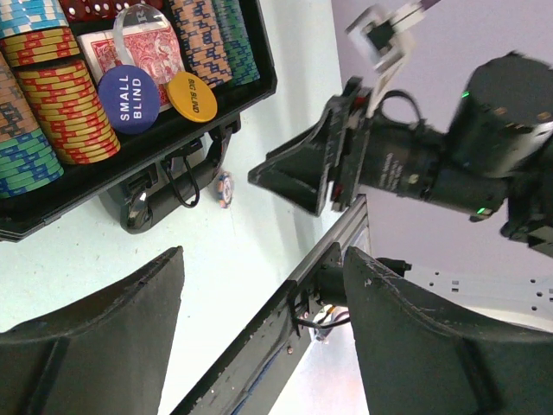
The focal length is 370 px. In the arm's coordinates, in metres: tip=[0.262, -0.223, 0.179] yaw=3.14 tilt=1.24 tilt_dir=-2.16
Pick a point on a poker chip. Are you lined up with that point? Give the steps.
Poker chip: at (128, 88)
Going straight down, the gripper lands at: (36, 243)
Error right in the image: about 0.042 m
Error up in the image: about 0.108 m
Image right, in the arm's axes = (cos(yaw), sin(yaw)) = (cos(3.14), sin(3.14)) = (-1.000, 0.002)
Image up, in the arm's axes = (-sin(yaw), cos(yaw)) = (-0.002, -1.000)
Move = error right * image right + error up * image up = 0.042 * (-1.000, 0.002) + 0.108 * (-0.002, -1.000) = (-0.042, -0.108) m
Target = tip + move = (0.262, -0.223) + (-0.042, -0.108) = (0.220, -0.331) m
Length of the move = sqrt((-0.042)^2 + (-0.108)^2) = 0.116 m
Lined up (within 0.02 m)? 0.116 >= 0.02, so no
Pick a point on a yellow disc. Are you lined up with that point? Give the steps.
Yellow disc: at (192, 97)
Going straight down, the gripper lands at: (36, 243)
Error right in the image: about 0.102 m
Error up in the image: about 0.118 m
Image right, in the arm's axes = (cos(yaw), sin(yaw)) = (cos(3.14), sin(3.14)) = (-1.000, 0.002)
Image up, in the arm's axes = (-sin(yaw), cos(yaw)) = (-0.002, -1.000)
Move = error right * image right + error up * image up = 0.102 * (-1.000, 0.002) + 0.118 * (-0.002, -1.000) = (-0.102, -0.118) m
Target = tip + move = (0.262, -0.223) + (-0.102, -0.118) = (0.160, -0.341) m
Length of the move = sqrt((-0.102)^2 + (-0.118)^2) = 0.156 m
Lined up (within 0.02 m)? 0.156 >= 0.02, so no
